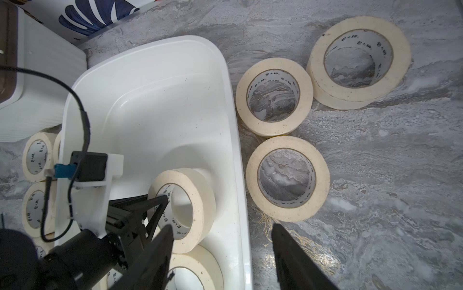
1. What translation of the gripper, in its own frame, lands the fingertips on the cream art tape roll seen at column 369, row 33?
0.205 m right, then 0.113 m up, then 0.210 m forward
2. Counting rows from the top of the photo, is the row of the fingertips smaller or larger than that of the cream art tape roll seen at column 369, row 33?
Larger
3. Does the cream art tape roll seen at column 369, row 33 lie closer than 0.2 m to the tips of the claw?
No
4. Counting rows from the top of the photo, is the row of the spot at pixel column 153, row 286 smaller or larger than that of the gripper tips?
Larger
